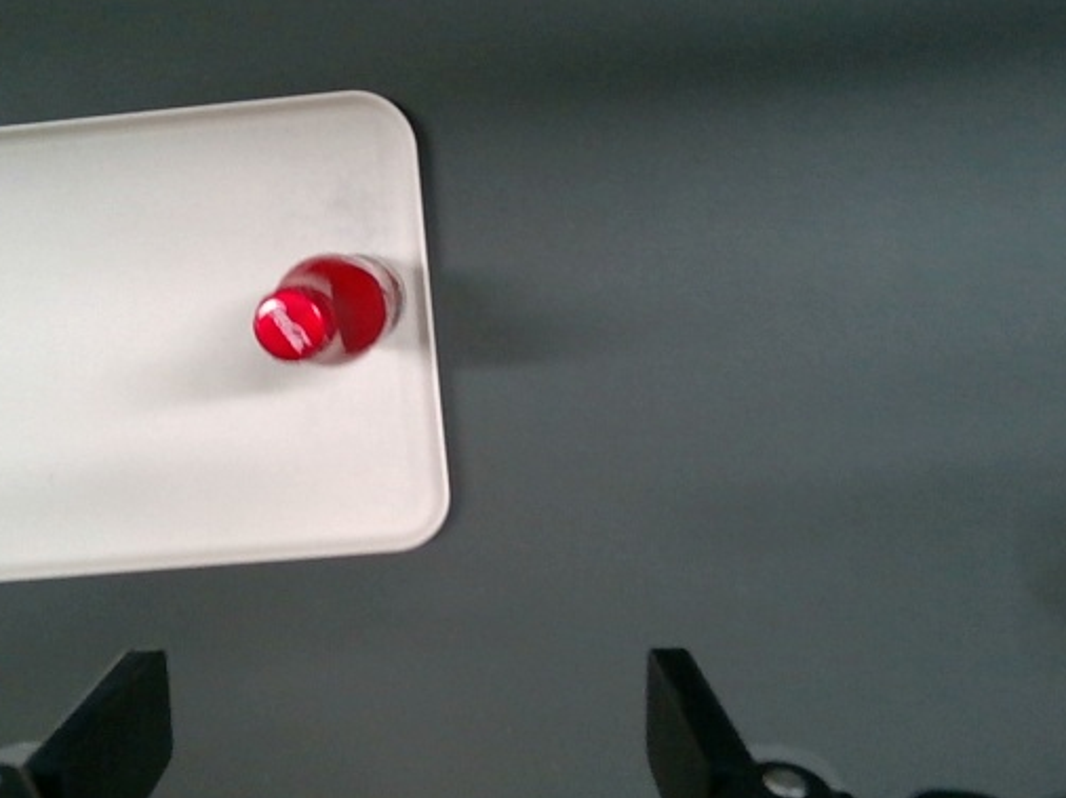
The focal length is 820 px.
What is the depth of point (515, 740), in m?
0.515
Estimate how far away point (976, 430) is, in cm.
48.1
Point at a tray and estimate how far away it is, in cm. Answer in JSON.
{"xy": [43, 365], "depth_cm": 47.8}
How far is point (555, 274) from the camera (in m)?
0.468
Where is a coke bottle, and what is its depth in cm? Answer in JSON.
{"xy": [325, 316], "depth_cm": 30.5}
